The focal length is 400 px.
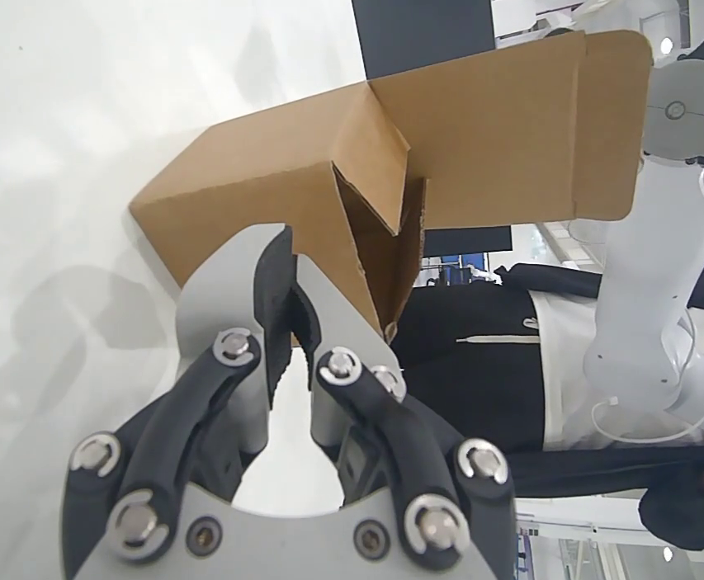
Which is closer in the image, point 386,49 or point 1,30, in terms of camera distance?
point 1,30

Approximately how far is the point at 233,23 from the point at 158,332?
0.197 meters

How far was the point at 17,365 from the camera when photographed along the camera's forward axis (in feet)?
0.329

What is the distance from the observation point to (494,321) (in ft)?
2.586

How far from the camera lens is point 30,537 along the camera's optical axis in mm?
100

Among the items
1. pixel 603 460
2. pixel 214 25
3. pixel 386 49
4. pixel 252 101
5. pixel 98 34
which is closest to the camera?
pixel 98 34

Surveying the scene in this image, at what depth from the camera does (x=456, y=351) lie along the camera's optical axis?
78.6 cm

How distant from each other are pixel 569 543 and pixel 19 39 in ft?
21.161

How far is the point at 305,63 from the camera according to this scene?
0.333 m

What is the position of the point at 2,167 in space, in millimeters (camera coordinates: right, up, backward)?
(-103, 36, -97)

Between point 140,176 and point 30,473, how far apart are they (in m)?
0.114

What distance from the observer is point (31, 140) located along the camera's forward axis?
0.347 ft

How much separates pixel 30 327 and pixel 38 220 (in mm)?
34

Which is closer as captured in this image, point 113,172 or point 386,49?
point 113,172

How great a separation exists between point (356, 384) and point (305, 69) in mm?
330

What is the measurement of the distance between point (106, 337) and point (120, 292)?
0.017 meters

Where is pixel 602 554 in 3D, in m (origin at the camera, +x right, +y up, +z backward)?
(2.995, -3.165, -5.131)

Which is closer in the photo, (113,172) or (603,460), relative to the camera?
(113,172)

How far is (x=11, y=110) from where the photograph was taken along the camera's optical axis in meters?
0.099

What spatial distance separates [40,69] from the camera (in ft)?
0.355

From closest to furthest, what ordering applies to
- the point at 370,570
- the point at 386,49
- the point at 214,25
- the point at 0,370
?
the point at 370,570 → the point at 0,370 → the point at 214,25 → the point at 386,49

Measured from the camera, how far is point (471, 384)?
748 millimetres

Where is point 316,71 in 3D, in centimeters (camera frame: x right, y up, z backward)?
(-3.2, 20.6, -35.5)
